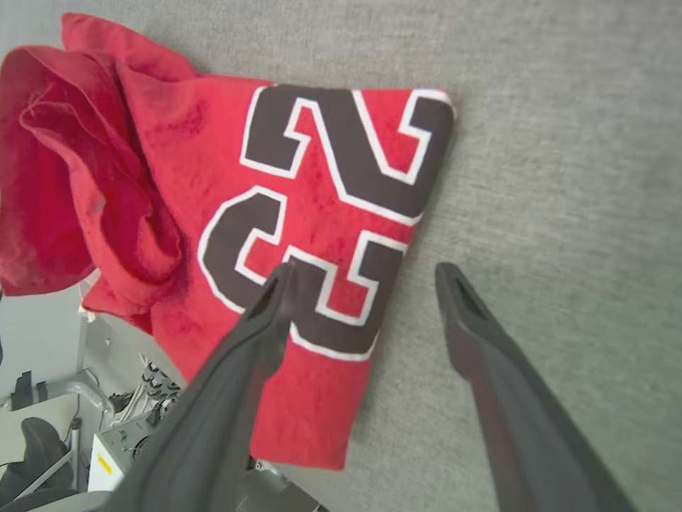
- pixel (383, 337) range from camera: 13cm.
- farther one between pixel (528, 48) and pixel (217, 382): Pixel (528, 48).
- pixel (654, 436) observed depth: 9cm.
- range to pixel (528, 215): 10cm.
- pixel (528, 215) to pixel (528, 48) dist: 5cm.
